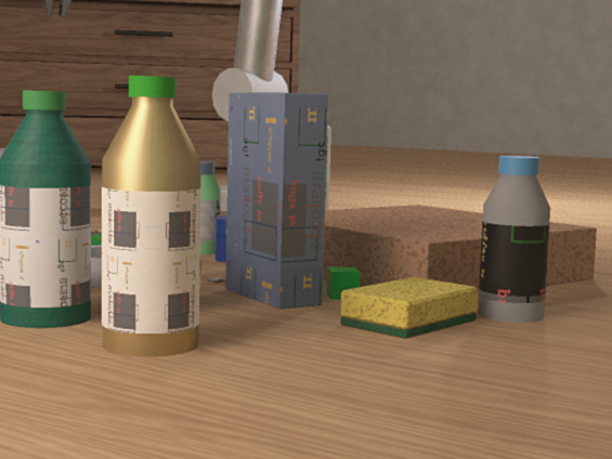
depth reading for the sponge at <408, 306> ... 707 millimetres.
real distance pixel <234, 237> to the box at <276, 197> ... 80 millimetres.
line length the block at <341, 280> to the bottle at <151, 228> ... 253 millimetres.
